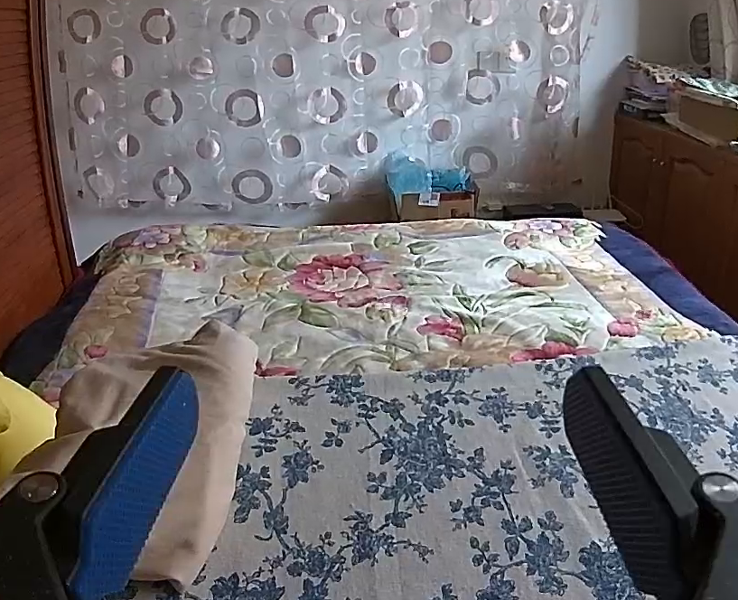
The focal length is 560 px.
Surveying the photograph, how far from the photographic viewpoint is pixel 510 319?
1.111 m

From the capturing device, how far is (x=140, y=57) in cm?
183.7

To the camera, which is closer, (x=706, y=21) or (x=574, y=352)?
(x=574, y=352)

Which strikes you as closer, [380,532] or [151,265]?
[380,532]

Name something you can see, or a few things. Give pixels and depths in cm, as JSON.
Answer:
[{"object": "pink-flowered quilt", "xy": [394, 285], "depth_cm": 126.6}, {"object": "blue-flowered cloth", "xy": [421, 529], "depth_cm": 34.5}, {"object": "beige garment", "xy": [213, 439], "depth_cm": 37.4}]

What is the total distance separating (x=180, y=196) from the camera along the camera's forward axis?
210.1 centimetres

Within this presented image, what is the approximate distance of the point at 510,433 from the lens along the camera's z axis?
430 mm

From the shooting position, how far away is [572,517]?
34.8cm

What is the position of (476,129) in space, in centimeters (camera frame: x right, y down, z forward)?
(43.1, -67.5, 213.9)

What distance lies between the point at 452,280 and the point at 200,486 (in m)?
1.012

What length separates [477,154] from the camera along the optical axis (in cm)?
218.4

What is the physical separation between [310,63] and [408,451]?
6.044ft

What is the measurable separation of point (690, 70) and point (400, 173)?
1.331 m

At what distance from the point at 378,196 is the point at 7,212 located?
151.2 cm

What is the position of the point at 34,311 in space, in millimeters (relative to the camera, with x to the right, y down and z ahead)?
(-705, 42, 1036)

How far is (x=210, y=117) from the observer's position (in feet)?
6.507

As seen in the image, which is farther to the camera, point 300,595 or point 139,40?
point 139,40

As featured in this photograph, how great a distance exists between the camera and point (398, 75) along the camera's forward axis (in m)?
2.014
